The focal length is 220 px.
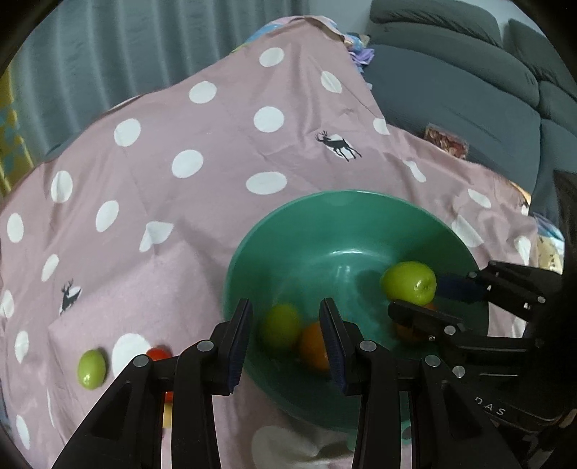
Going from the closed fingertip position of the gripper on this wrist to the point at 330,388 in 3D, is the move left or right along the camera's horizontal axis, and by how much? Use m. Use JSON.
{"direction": "right", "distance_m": 0.034}

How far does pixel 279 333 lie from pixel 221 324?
0.075 meters

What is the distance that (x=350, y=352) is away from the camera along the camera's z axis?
0.248 ft

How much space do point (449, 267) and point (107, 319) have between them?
1.254 feet

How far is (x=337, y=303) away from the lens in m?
0.213

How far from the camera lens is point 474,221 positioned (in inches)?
11.74

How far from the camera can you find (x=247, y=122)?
43.5cm

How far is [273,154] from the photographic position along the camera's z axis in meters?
0.418

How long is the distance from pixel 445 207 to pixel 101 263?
0.602 metres

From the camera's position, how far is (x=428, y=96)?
42.1 centimetres

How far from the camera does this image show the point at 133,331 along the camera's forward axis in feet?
0.653

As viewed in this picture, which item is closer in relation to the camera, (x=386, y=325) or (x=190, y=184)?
(x=386, y=325)

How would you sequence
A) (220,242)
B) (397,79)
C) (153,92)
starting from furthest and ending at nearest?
(397,79) > (153,92) > (220,242)

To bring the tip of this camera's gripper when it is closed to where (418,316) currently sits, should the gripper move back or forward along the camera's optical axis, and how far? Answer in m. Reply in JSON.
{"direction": "back", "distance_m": 0.018}

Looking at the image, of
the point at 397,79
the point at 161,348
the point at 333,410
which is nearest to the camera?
the point at 333,410

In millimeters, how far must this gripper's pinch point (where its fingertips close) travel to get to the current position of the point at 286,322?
43

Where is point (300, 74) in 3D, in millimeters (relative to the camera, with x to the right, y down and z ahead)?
(33, -405, 407)

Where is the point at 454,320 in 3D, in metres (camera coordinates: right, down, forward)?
(0.095, 0.042, 0.095)

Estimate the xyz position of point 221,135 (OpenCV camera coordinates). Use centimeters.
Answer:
(-14.1, -23.9, 42.4)

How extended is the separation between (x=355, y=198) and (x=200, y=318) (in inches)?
7.53

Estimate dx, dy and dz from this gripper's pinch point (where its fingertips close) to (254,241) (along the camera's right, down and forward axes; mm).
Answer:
(-27, -38, 52)

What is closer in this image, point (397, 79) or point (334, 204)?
point (334, 204)

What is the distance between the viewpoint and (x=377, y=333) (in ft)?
0.609

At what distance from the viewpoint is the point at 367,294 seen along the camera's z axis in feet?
0.704

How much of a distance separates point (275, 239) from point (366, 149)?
37.2 centimetres

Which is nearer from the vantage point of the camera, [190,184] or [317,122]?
[190,184]

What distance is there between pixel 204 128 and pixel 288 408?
505 mm
